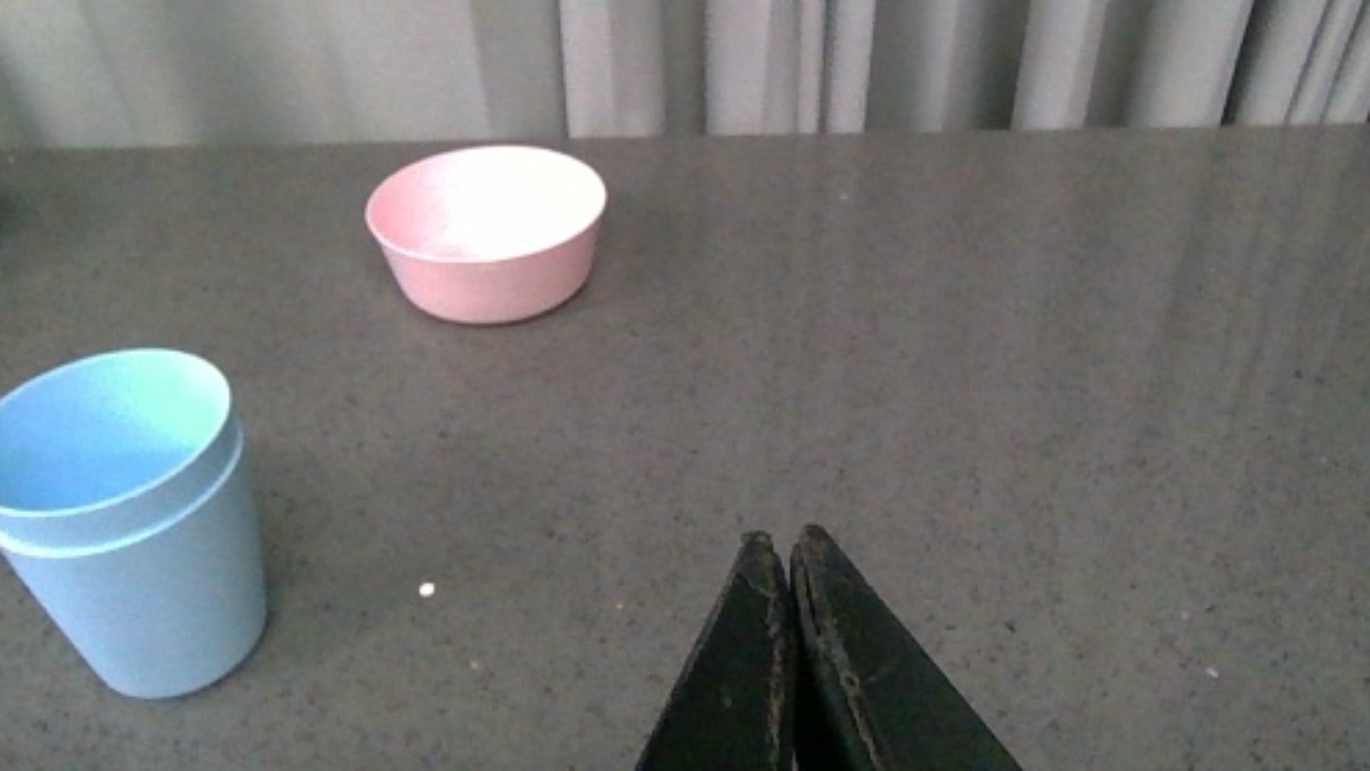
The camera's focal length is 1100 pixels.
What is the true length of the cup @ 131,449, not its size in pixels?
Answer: I'd say 11.4 centimeters.
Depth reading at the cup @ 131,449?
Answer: Approximately 37.5 centimeters.
